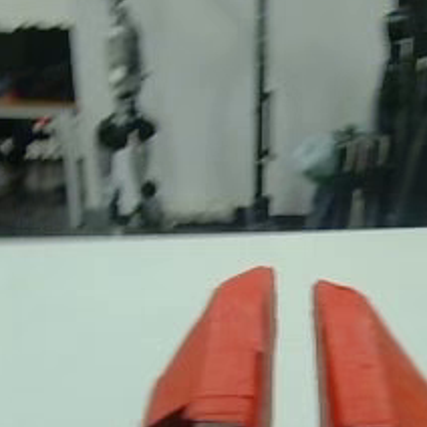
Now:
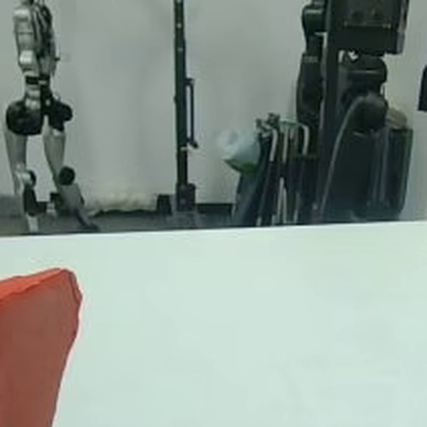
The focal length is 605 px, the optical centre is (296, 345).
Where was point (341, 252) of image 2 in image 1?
[412, 256]
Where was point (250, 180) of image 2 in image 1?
[326, 191]
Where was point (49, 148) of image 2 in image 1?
[133, 162]
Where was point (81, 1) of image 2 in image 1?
[169, 19]
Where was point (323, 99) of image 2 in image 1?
[402, 107]
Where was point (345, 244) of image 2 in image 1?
[417, 248]
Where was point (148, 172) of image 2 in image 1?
[226, 184]
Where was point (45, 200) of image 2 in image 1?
[128, 213]
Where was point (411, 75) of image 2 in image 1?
out of view
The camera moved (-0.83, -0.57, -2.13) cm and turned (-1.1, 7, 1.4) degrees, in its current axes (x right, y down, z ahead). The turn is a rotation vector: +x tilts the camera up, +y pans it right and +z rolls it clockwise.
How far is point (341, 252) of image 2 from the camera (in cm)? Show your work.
Same point in image 1: (412, 256)
Lens distortion: small
With the camera's turn undone = (412, 256) rotated by (1.1, -7, -1.4) degrees = (335, 244)
Parallax in y = 244 − 252 = -8 px, too small to triangulate
Depth ≈ 63.9 cm
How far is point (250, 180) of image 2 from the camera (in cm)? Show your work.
Same point in image 1: (326, 191)
Lens distortion: small
With the camera's turn undone = (326, 191) rotated by (1.1, -7, -1.4) degrees = (248, 178)
Parallax in x = 248 − 250 = -2 px, too small to triangulate
Depth ≈ 270.7 cm
